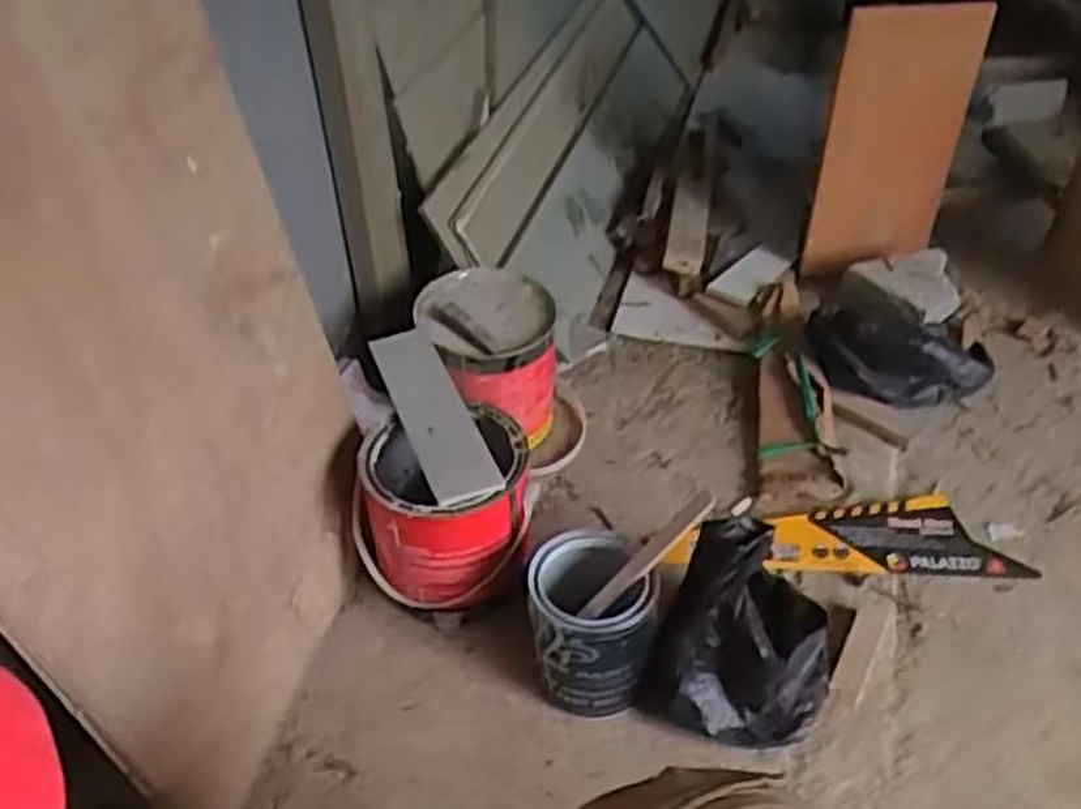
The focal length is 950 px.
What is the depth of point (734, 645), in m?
0.75
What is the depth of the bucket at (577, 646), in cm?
82.1
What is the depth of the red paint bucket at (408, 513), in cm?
90.1
